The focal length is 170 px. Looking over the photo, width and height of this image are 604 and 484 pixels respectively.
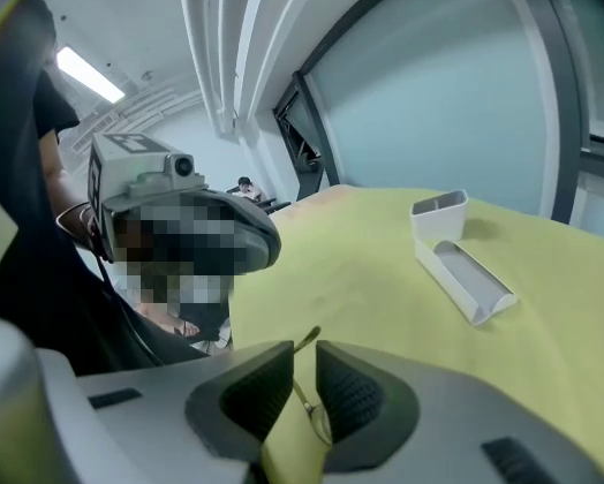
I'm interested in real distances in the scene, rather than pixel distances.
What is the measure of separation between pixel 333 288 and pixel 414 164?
1.020 metres

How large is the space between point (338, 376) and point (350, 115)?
1510 millimetres

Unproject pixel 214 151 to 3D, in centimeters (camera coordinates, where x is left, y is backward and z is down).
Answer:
(144.9, -257.8, -153.7)

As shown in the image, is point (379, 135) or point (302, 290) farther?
point (379, 135)

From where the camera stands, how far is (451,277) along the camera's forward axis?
0.191 metres

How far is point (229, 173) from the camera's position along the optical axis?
2733mm

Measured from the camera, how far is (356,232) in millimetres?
483

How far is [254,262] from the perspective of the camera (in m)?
0.096

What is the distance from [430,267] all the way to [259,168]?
9.427 feet

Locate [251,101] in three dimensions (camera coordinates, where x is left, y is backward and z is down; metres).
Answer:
(0.620, -1.828, -1.771)

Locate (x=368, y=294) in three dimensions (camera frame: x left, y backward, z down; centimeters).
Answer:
(-11.4, -27.9, 8.9)

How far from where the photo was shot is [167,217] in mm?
92

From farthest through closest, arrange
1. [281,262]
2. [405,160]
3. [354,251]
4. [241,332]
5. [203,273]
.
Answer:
[405,160] → [281,262] → [354,251] → [241,332] → [203,273]

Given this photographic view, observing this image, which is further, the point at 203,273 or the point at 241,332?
the point at 241,332

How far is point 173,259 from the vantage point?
9.0 cm

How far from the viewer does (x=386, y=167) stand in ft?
3.659

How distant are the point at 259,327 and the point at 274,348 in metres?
0.240

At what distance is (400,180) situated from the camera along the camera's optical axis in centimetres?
106.3

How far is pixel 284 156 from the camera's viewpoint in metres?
2.222

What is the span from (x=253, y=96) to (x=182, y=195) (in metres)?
2.395

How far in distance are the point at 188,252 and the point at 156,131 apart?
11.970ft

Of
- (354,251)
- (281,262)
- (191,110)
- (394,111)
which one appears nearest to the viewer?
(354,251)
